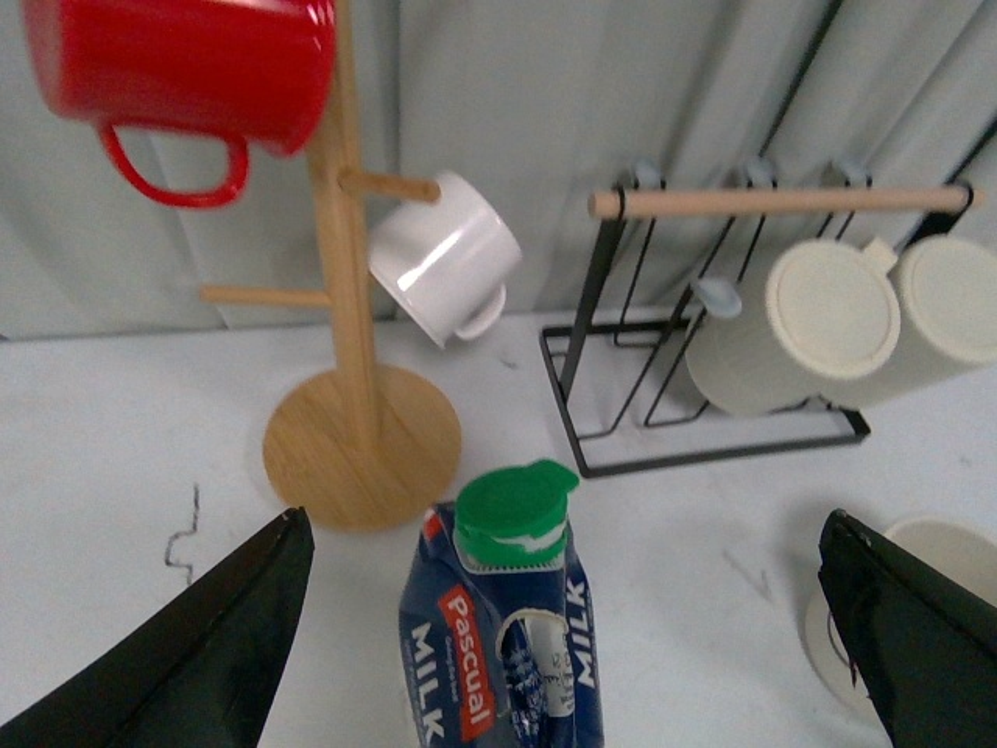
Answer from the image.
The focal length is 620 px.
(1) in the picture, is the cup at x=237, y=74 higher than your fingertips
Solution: Yes.
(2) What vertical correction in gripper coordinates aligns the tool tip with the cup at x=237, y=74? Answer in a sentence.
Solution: The gripper's vertical error to the cup at x=237, y=74, expressed in its own frame, is 58 millimetres up.
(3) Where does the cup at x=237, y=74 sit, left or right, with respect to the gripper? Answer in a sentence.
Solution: With the gripper as reference, the cup at x=237, y=74 sits to the left.
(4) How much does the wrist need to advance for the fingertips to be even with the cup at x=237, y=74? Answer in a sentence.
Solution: Only counting the approach direction, the cup at x=237, y=74 is forward of the fingertip plane by 122 millimetres.
